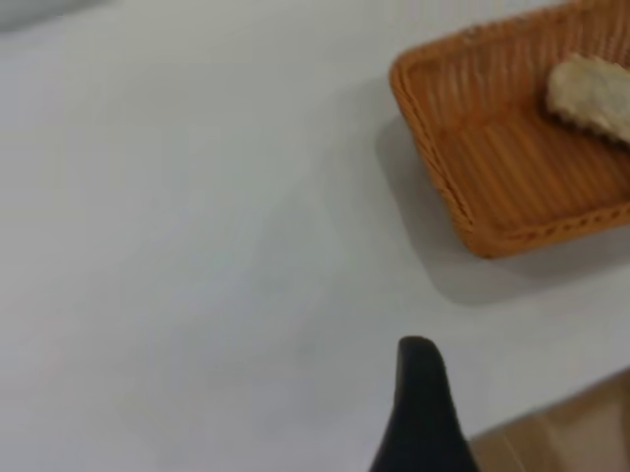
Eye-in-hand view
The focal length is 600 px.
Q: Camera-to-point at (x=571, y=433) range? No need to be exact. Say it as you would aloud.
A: four hundred four millimetres
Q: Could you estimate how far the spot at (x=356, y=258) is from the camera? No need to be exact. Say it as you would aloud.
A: four hundred eighty-three millimetres
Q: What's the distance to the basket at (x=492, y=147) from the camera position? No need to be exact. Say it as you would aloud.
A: four hundred ninety-seven millimetres
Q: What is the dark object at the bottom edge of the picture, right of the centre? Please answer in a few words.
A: Part of the black gripper
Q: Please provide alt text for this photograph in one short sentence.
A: An orange-brown basket holding a pale beige item rests on a white surface, with a dark gripper part visible below.
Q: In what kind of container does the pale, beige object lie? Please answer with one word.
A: Basket
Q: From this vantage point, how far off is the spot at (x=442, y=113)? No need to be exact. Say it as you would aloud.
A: four hundred ninety millimetres
